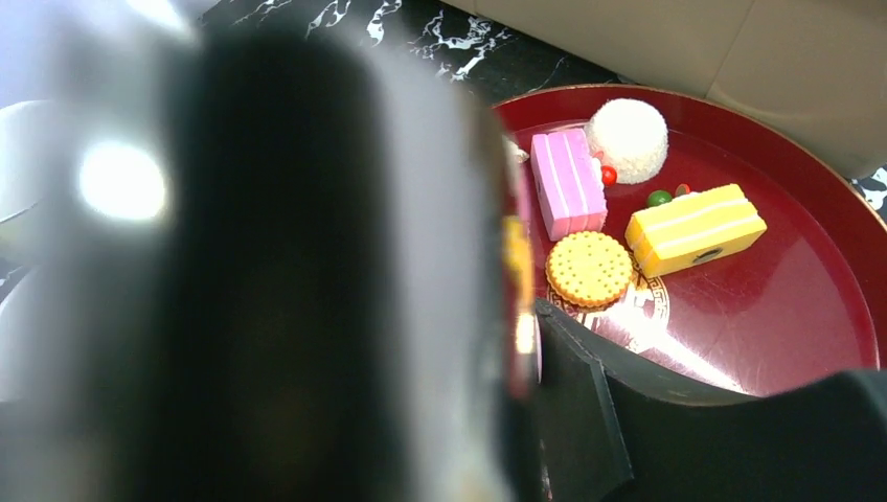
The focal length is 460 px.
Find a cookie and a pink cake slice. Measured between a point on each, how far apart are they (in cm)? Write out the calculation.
Cookie: at (589, 261), depth: about 26.6 cm
Pink cake slice: at (565, 169), depth: about 27.8 cm
Gap across the image: about 5.7 cm
Depth gap = 27.8 - 26.6 = 1.2 cm
Distance = sqrt(gap across the image^2 + depth gap^2) = sqrt(5.7^2 + 1.2^2) = 5.8 cm
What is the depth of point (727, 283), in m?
0.27
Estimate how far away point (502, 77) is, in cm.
36.5
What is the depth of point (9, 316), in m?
0.21
